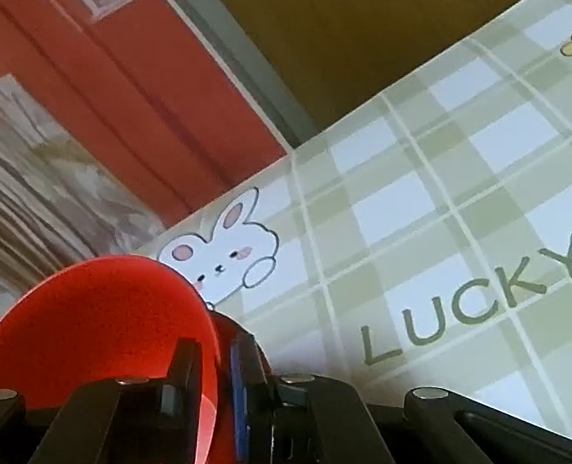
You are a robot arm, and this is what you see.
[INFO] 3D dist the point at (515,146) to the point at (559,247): 6.5 centimeters
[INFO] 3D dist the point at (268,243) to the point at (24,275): 24.1 centimeters
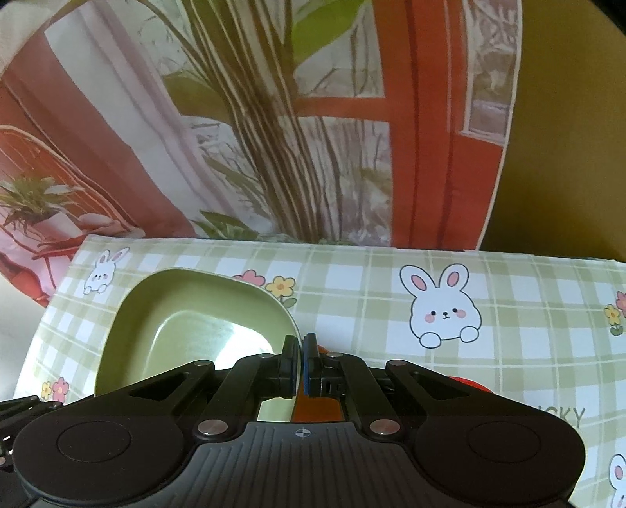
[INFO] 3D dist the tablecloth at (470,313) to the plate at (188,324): 23.9 centimeters
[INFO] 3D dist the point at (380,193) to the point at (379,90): 11.0 centimeters
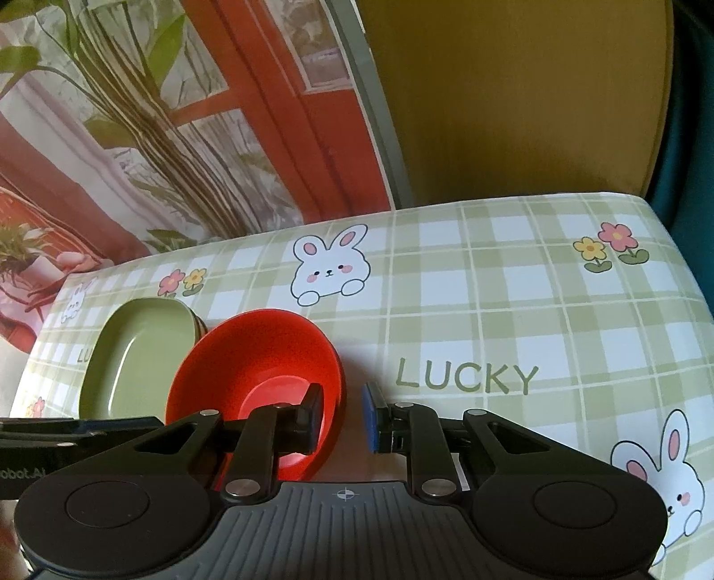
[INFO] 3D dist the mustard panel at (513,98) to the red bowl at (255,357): 30.2 centimeters
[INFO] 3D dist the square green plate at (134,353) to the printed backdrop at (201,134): 22.8 centimeters
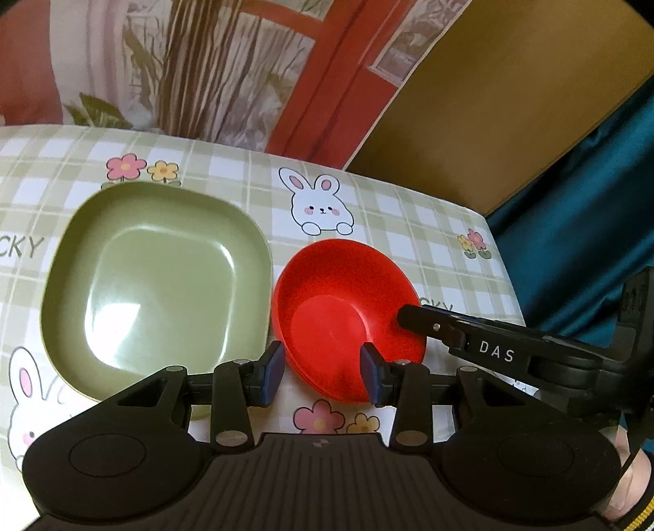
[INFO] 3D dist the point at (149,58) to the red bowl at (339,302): 30.4 centimeters
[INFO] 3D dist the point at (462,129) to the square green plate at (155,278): 40.5 centimeters
